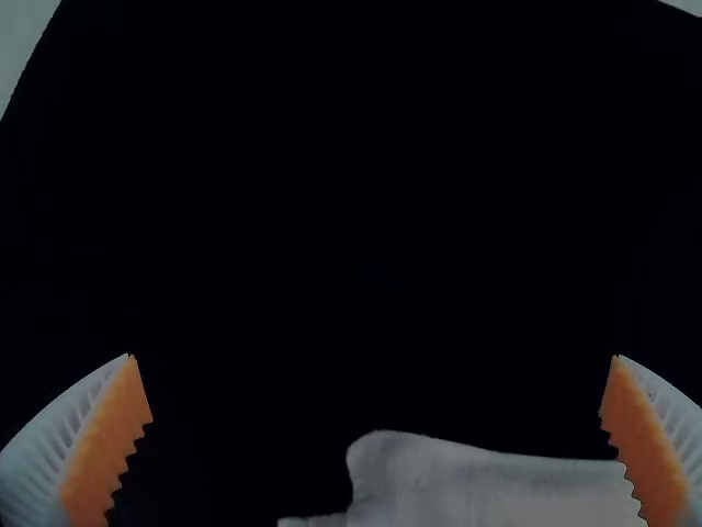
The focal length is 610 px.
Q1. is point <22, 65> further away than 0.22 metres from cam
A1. yes

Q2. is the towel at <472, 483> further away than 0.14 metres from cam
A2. yes

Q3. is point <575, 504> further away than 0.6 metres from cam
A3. no

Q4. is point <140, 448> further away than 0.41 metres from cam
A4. no

